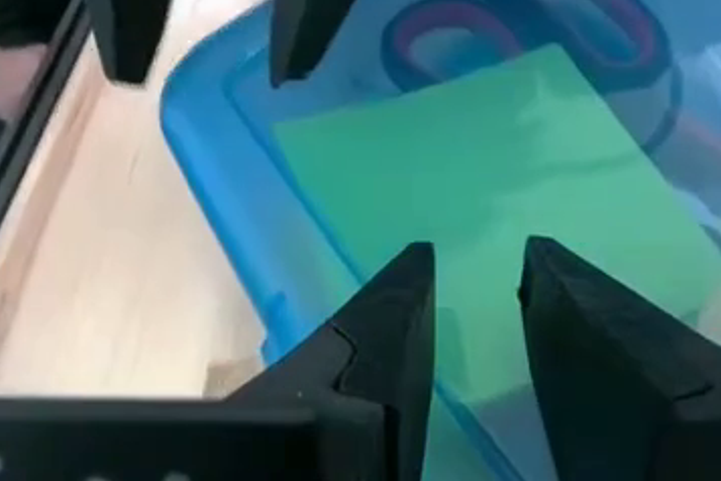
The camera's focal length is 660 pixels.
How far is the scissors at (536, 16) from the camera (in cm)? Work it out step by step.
True span ≈ 6.9 cm
Edge pixels: (397, 14), (655, 19)
Apparent span = √((655 - 397)² + (19 - 14)²) = 258 px
Depth = focal length · true span / apparent span = 660 · 6.9 / 258 = 17.7 cm
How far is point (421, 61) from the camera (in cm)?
17.2
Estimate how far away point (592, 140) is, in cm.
15.8
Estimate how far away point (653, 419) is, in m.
0.062
